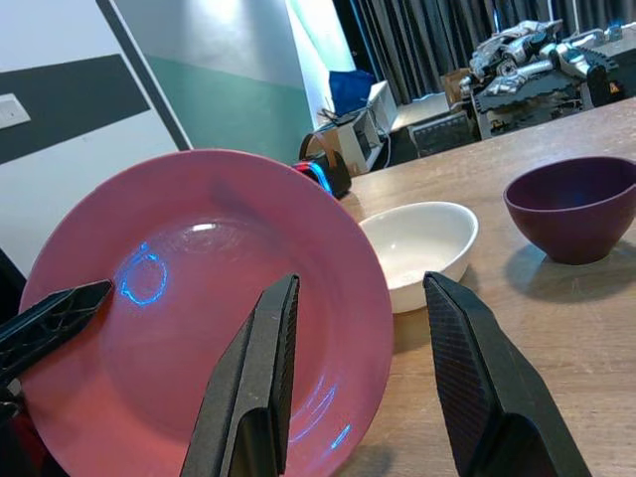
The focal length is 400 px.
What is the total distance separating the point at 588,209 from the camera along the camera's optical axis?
0.285 meters

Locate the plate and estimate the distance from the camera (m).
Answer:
(189, 318), 0.207 m

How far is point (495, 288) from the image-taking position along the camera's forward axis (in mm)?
337

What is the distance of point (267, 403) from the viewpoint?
0.065m

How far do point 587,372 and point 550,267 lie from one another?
0.118 meters

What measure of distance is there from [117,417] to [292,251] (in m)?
0.121

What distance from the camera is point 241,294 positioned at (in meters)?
0.206

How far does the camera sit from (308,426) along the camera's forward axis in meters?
0.191

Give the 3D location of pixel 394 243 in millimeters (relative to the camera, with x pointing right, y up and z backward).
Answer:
(82, -12, -431)

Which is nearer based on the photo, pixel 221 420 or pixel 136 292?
pixel 221 420

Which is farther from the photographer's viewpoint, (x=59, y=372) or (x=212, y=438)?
(x=59, y=372)

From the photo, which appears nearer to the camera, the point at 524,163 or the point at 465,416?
the point at 465,416

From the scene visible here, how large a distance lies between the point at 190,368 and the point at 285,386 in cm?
14.5

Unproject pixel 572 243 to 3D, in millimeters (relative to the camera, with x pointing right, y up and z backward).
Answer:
(197, -9, -308)

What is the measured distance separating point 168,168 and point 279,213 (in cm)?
6.0

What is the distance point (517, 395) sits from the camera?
0.068 m

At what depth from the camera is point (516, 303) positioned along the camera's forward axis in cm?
31.2

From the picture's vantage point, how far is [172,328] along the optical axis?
0.208m
